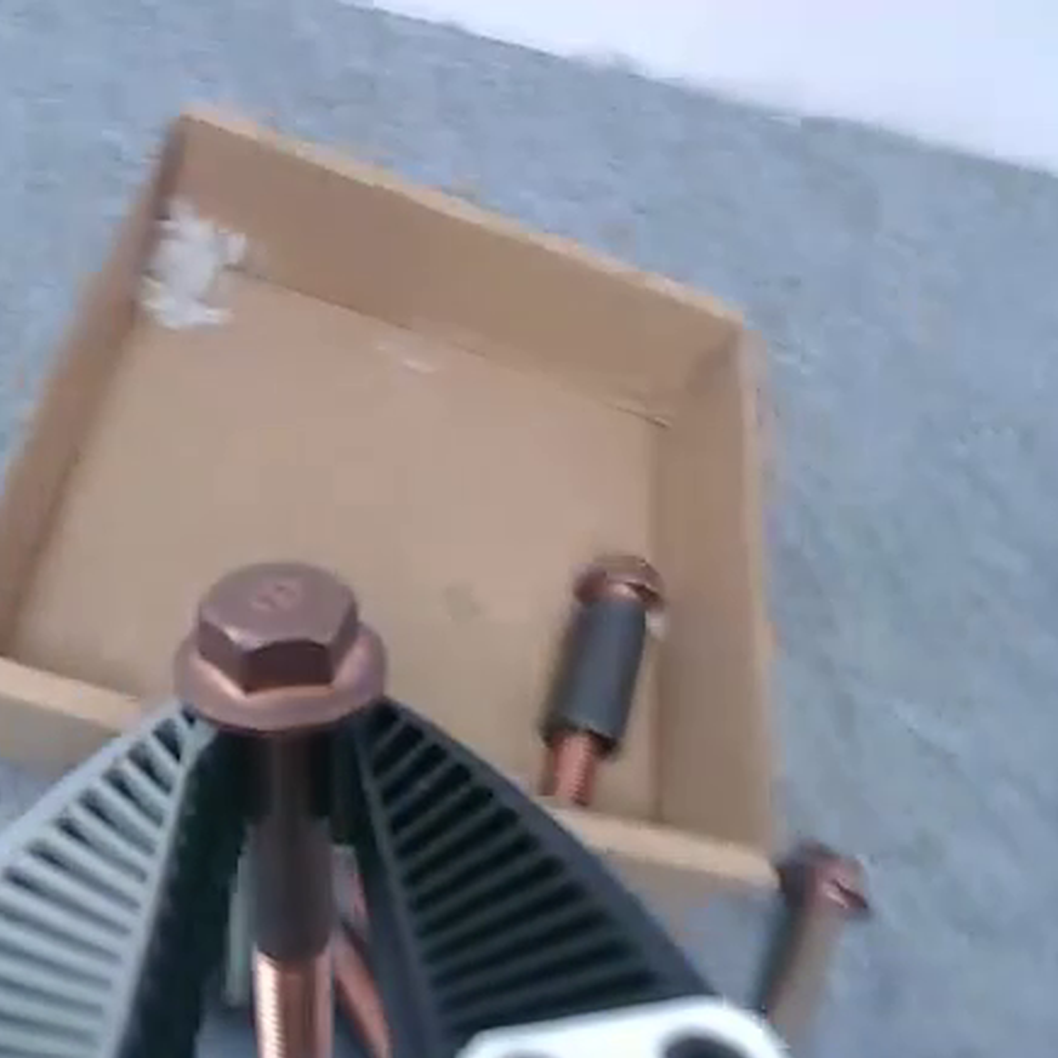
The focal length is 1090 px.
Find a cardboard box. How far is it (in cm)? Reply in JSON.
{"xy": [440, 406], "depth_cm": 29.0}
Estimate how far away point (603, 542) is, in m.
0.285
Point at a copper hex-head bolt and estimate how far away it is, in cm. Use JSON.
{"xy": [823, 899], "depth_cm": 24.5}
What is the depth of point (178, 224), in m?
0.269
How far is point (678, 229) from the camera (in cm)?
36.7
